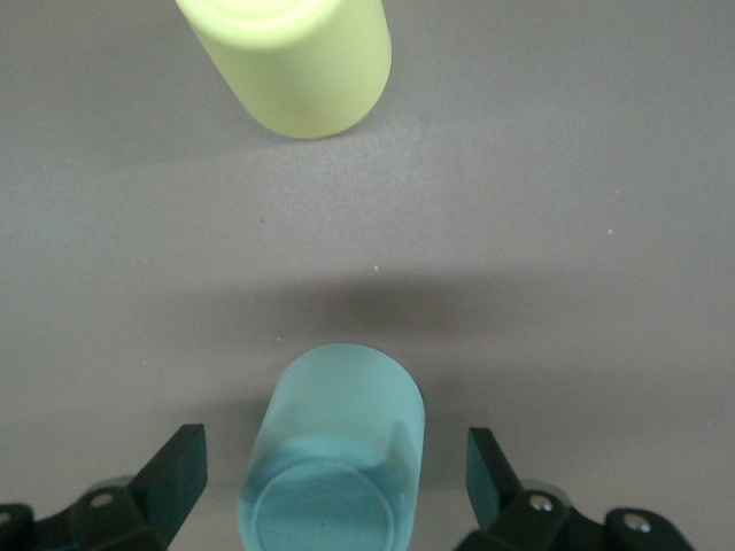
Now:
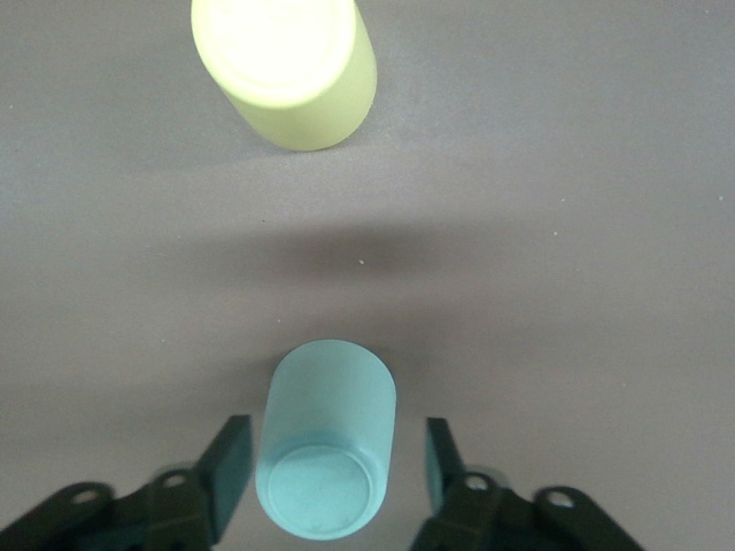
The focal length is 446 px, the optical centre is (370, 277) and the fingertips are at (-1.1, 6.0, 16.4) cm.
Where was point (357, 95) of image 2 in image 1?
[367, 60]
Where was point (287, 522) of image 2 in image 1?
out of view
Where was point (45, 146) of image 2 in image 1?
[23, 143]
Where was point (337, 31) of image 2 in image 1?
out of view
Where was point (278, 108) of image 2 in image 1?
[262, 49]
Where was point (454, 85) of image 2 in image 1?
[481, 60]
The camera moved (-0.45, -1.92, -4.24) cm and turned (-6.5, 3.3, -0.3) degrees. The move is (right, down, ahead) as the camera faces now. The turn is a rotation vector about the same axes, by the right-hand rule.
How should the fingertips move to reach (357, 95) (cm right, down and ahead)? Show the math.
Same point in image 1: (367, 60)
Lens distortion: small
With the camera's turn undone = (367, 60) rotated by (6.5, -3.3, 0.3) degrees = (342, -7)
Parallax in y = -7 − 95 = -102 px
Pixels from centre = -7 − 277 = -284 px
Depth = (focal length × move down − pixels from centre × move ahead) / parallax = (446 × (-1.92) − (-284) × (-4.24)) / (-102) = (-856.32 − 1204.16) / (-102) = -2060.48 / (-102) = 20.2 cm
Right of the camera = (x − centre x) × depth / focal length = (357 − 370) × 20.2 / 446 = -0.6 cm
Down from the camera = (y − centre y) × depth / focal length = (95 − 277) × 20.2 / 446 = -8.2 cm
Offset = (right, down, depth) − fingertips = (-0.6, -8.2, 20.2) − (-1.1, 6.0, 16.4) = (0.5, -14.2, 3.8) cm
If I closed now, would that point be between the fingertips? no
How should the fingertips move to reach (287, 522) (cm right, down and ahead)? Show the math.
Same point in image 1: out of view, so can't triangulate
Depth by eye ≈ 17.8 cm
Right of the camera = (x − centre x) × depth / focal length = (287 − 370) × 17.8 / 446 = -3.3 cm
Down from the camera = (y − centre y) × depth / focal length = (522 − 277) × 17.8 / 446 = 9.8 cm
Offset = (right, down, depth) − fingertips = (-3.3, 9.8, 17.8) − (-1.1, 6.0, 16.4) = (-2.2, 3.8, 1.4) cm
If I closed now, would that point be between the fingertips? no
